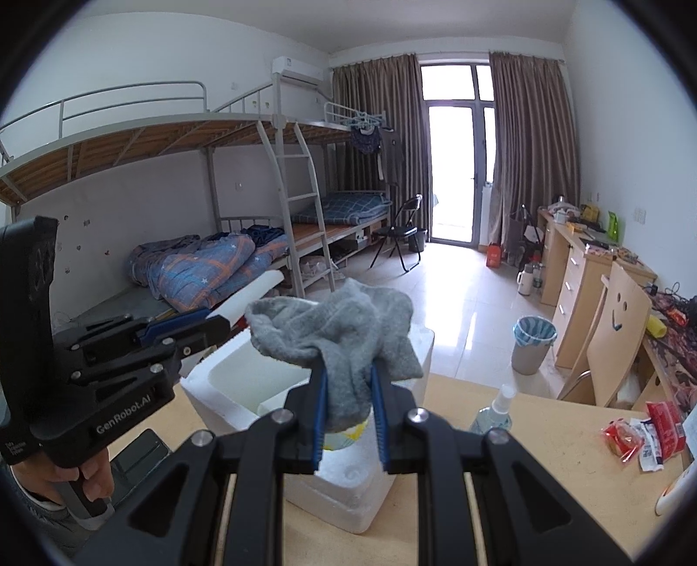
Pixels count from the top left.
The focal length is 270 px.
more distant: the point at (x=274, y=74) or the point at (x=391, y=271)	the point at (x=391, y=271)
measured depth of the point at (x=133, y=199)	1.5 m
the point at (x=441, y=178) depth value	3.1 m
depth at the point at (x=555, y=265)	1.7 m
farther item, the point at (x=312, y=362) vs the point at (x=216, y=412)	the point at (x=216, y=412)
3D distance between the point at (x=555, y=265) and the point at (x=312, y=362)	2.4 m
